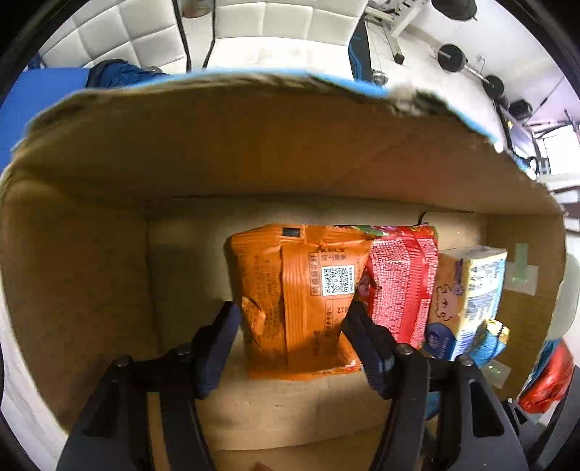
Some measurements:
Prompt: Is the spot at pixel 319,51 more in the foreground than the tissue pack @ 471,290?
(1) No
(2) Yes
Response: 1

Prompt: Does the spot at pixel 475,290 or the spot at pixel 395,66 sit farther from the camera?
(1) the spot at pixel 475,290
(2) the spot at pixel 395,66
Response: 2

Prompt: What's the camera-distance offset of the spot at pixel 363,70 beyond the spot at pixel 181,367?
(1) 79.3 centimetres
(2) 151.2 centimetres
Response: 1

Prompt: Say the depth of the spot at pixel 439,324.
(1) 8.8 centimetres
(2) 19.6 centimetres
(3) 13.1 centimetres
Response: 3

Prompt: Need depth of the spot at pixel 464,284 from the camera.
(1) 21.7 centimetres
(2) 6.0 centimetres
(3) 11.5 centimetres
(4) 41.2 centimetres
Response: 3

